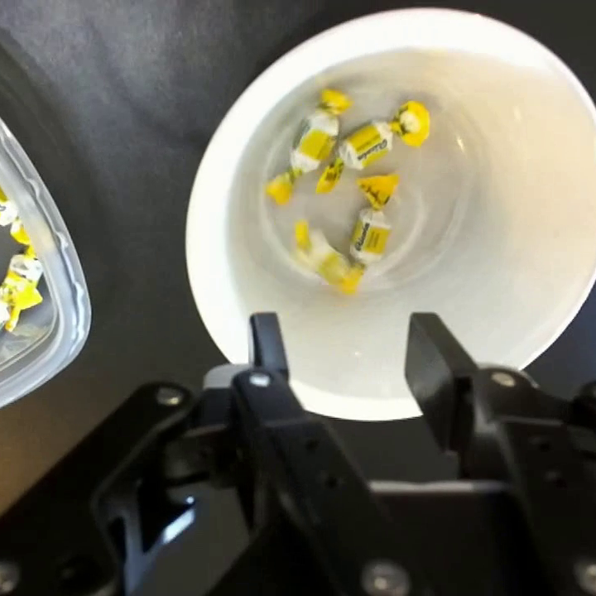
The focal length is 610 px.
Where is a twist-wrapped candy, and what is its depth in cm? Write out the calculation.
Position in the image: (366, 143)
Edges: (324, 171), (429, 115)
Size in pixels = √((429 - 324)² + (171 - 115)²) = 119 px
Real size ≈ 5.1 cm
Distance = focal length × real size / size in pixels = 610 × 5.1 / 119 = 26.1 cm
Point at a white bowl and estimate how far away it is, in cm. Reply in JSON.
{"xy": [502, 204], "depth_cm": 27.0}
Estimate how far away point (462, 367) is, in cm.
13.7
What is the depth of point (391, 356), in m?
0.285
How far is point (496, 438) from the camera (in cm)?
10.2
